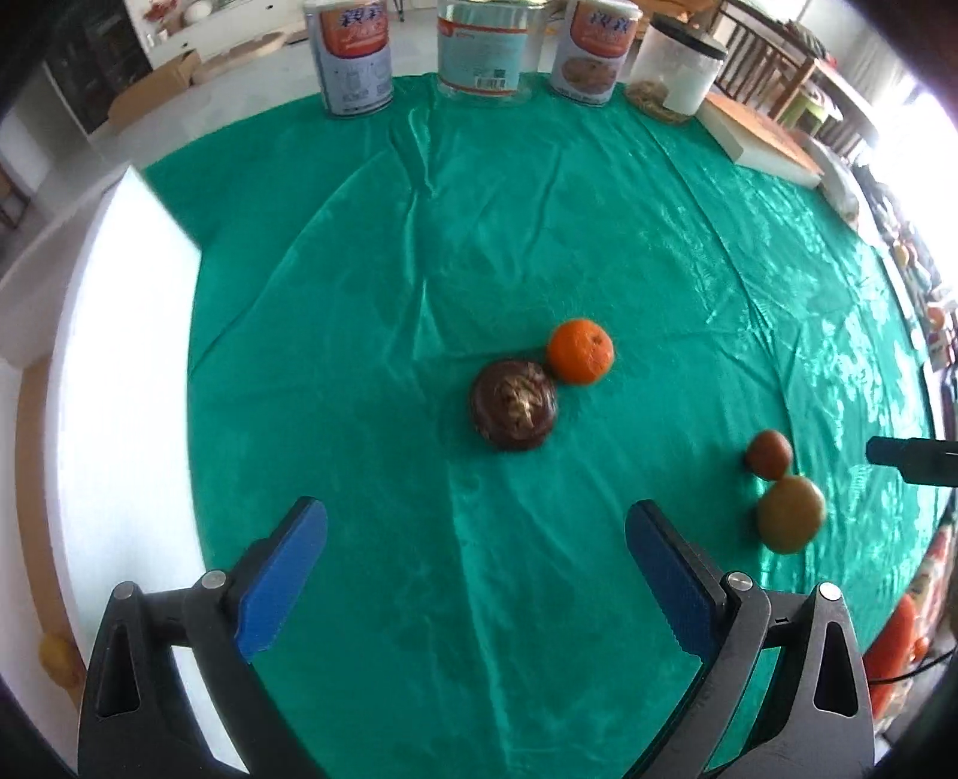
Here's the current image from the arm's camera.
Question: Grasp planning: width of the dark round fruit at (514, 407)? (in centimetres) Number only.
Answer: 4.0

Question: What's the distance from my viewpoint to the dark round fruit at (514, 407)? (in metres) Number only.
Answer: 0.162

